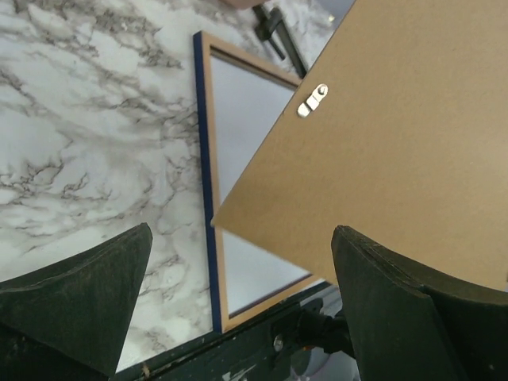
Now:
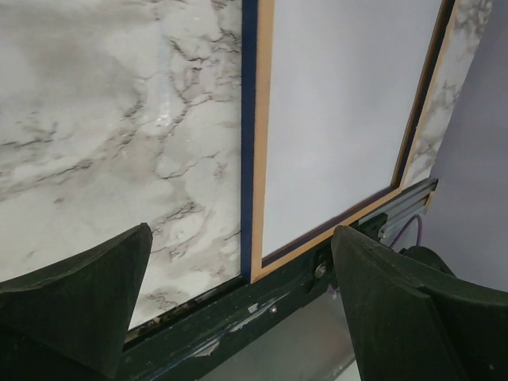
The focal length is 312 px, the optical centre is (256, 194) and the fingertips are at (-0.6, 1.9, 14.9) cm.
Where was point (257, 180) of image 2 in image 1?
[218, 243]
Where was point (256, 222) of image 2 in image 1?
[221, 278]
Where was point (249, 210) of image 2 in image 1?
[215, 269]
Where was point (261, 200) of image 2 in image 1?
[222, 257]
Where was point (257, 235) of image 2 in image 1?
[222, 286]
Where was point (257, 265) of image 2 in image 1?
[225, 315]
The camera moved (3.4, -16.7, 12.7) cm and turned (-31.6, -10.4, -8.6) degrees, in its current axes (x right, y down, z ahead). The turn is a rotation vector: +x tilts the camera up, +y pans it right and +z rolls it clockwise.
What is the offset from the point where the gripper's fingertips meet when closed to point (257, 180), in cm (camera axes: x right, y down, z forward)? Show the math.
Match in image 1: (218, 243)
Lens distortion: small
With the camera's turn undone = (218, 243) rotated by (31.6, 10.4, 8.6) degrees = (282, 62)
Shift in y = 62 - 180 = -118 px
Pixels from centre = 62 - 194 = -132 px
Depth = (focal length * move down - pixels from centre * move ahead) / shift = (312 * (-16.7) - (-132) * 12.7) / (-118) = (-5210.4 - (-1676.4)) / (-118) = -3534 / (-118) = 29.9 cm
Right of the camera = (x - centre x) * depth / focal length = (257 - 256) * 29.9 / 312 = 0.1 cm
Down from the camera = (y - centre y) * depth / focal length = (180 - 194) * 29.9 / 312 = -1.3 cm
From the fingertips = (right, down, depth) - fingertips = (0.1, -1.3, 29.9) - (-0.6, 1.9, 14.9) = (0.7, -3.2, 15.0) cm
Between the fingers? no
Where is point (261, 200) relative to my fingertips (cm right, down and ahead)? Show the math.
Match in image 1: (222, 257)
Lens distortion: small
With the camera's turn undone = (222, 257) rotated by (31.6, 10.4, 8.6) degrees = (284, 78)
Shift in y = 78 - 200 = -122 px
Pixels from centre = 78 - 194 = -116 px
Depth = (focal length * move down - pixels from centre * move ahead) / shift = (312 * (-16.7) - (-116) * 12.7) / (-122) = (-5210.4 - (-1473.2)) / (-122) = -3737.2 / (-122) = 30.6 cm
Right of the camera = (x - centre x) * depth / focal length = (261 - 256) * 30.6 / 312 = 0.5 cm
Down from the camera = (y - centre y) * depth / focal length = (200 - 194) * 30.6 / 312 = 0.6 cm
From the fingertips = (right, down, depth) - fingertips = (0.5, 0.6, 30.6) - (-0.6, 1.9, 14.9) = (1.1, -1.3, 15.7) cm
Between the fingers? no
